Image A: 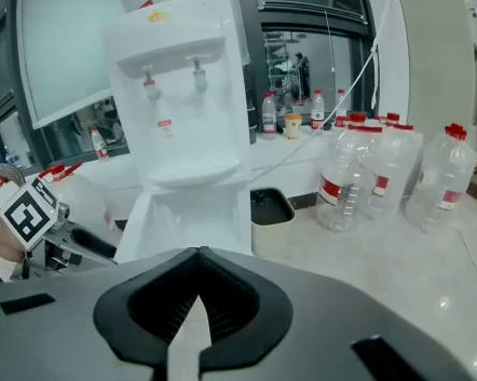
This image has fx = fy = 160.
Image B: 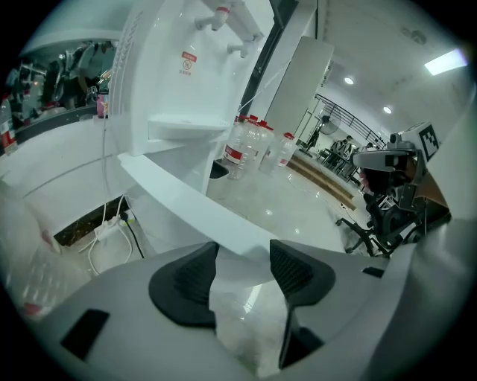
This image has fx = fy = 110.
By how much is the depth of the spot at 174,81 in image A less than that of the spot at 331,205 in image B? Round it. 102 cm
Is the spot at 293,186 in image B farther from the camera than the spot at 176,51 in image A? Yes
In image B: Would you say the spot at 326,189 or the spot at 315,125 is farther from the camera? The spot at 326,189
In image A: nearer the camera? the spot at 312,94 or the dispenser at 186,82 The dispenser at 186,82
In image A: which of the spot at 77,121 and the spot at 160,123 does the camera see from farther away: The spot at 77,121
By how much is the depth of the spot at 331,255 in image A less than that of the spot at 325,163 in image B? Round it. 182 cm
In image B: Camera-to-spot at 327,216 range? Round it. Around 103 cm
